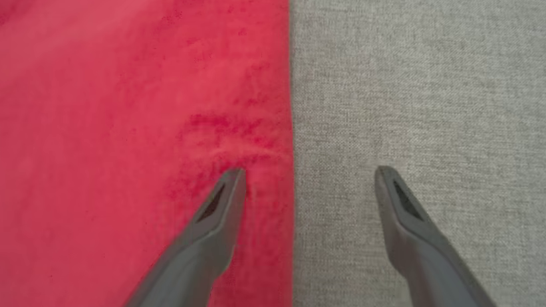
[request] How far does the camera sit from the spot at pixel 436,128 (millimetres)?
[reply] 131 mm.
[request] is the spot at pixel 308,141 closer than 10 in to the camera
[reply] Yes.
